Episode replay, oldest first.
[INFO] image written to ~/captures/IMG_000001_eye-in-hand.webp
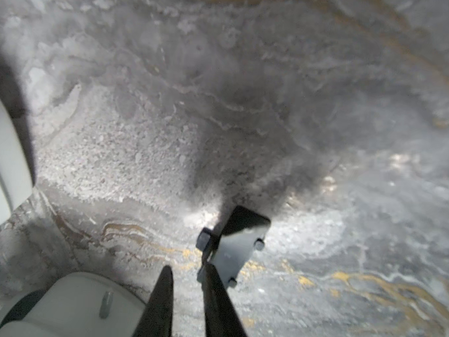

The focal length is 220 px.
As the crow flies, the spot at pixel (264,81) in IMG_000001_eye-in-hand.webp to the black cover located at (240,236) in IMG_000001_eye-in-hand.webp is 6 centimeters.
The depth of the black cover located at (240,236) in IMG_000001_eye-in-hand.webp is 10 centimeters.
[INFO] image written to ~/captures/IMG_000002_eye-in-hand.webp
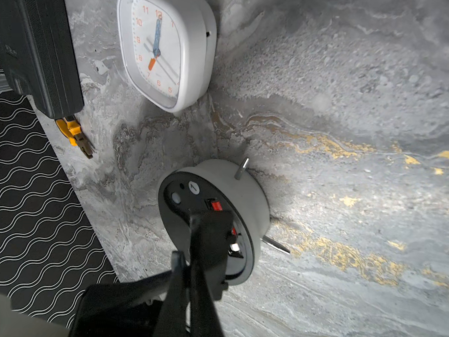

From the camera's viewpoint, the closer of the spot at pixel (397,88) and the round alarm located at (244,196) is the spot at pixel (397,88).
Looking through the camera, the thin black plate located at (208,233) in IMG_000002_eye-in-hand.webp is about 10 centimeters away.
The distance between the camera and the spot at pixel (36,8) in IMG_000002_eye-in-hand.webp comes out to 26 centimeters.
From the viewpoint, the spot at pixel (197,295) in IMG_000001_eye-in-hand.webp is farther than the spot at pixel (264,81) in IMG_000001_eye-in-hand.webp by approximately 6 centimeters.
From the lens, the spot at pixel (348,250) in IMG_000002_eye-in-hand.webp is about 21 centimeters away.
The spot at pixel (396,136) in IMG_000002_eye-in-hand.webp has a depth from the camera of 15 centimeters.
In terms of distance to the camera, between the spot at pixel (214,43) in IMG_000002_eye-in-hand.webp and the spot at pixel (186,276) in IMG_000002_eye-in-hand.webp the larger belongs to the spot at pixel (214,43) in IMG_000002_eye-in-hand.webp.
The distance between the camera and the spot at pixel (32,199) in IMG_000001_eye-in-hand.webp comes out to 13 centimeters.
